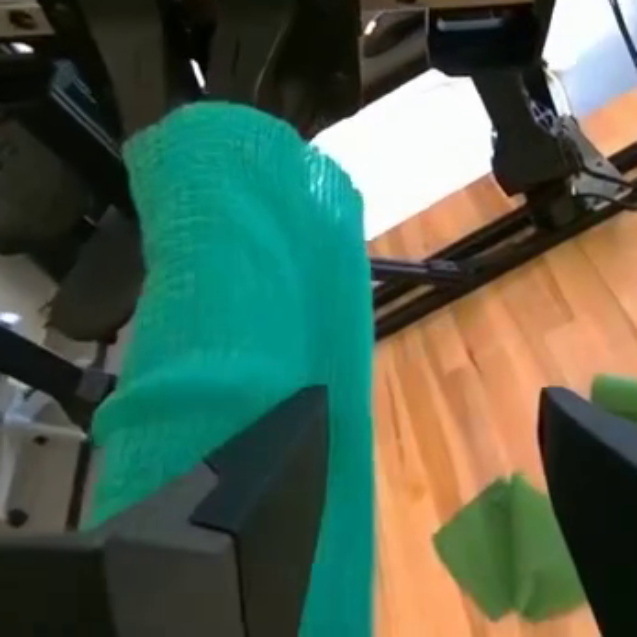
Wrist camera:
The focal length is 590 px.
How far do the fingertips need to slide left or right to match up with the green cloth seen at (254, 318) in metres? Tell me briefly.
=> From here, 0.032 m left.
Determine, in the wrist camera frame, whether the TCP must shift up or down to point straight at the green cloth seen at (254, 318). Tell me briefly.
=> The gripper should go up.
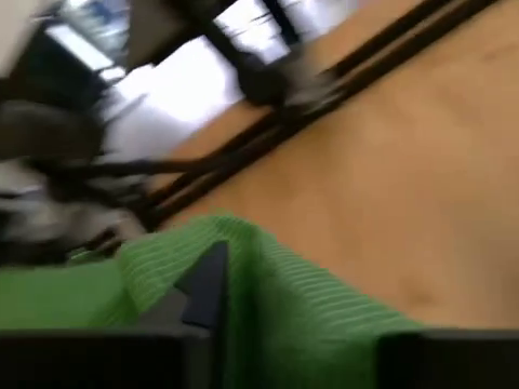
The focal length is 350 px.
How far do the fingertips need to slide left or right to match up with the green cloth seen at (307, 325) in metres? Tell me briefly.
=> From here, 0.007 m right.
